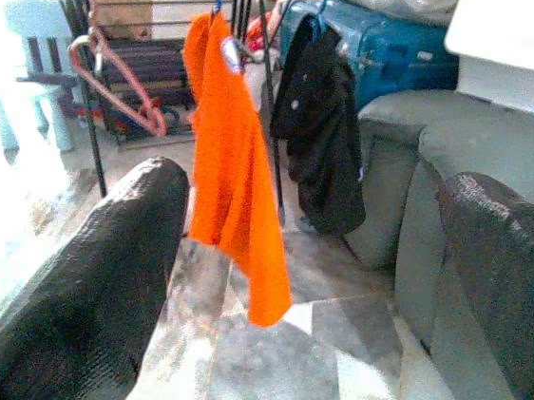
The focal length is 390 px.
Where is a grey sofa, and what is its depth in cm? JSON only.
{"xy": [422, 181], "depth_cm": 81.3}
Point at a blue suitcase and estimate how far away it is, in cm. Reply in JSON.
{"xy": [391, 48], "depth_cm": 93.5}
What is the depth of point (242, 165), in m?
0.609
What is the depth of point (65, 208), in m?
1.317
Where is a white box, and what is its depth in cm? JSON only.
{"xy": [515, 30], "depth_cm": 81.7}
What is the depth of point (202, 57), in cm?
66.7
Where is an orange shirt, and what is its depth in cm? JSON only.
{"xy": [230, 161], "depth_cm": 64.3}
